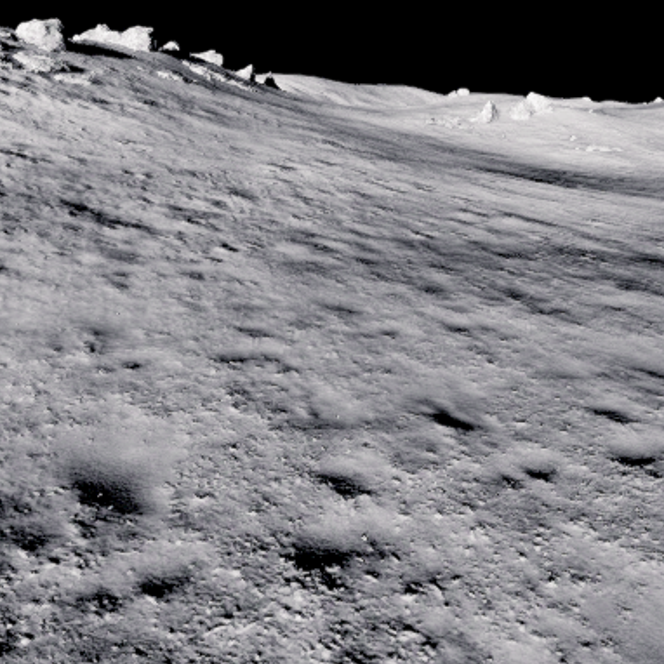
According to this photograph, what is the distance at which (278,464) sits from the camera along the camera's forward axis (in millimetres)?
6562

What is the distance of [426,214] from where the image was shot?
19.0 metres

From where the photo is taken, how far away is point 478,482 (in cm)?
632

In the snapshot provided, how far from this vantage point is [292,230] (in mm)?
15958

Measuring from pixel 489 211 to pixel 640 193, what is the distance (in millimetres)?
16708

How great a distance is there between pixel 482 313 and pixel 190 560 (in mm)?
7478

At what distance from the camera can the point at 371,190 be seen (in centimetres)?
2230

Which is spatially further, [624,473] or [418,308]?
[418,308]

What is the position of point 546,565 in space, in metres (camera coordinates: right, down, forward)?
(2.04, 2.17, 5.25)

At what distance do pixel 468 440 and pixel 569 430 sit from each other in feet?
4.82

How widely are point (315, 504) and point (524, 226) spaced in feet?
49.9

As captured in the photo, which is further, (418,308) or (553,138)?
(553,138)

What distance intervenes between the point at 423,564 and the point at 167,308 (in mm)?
7015

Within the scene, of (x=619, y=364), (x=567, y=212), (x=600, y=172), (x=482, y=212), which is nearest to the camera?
(x=619, y=364)

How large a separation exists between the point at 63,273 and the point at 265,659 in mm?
9607

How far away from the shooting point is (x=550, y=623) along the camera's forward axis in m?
4.71

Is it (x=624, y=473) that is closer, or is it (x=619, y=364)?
(x=624, y=473)

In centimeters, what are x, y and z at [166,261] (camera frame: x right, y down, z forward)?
(-365, -166, 1290)

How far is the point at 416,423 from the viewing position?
24.2 feet

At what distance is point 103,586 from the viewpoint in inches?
200

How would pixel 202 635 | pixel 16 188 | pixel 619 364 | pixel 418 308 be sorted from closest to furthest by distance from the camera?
pixel 202 635, pixel 619 364, pixel 418 308, pixel 16 188

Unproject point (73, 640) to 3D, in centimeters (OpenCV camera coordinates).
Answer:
(-188, 227, 465)

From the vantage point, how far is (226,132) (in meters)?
32.0
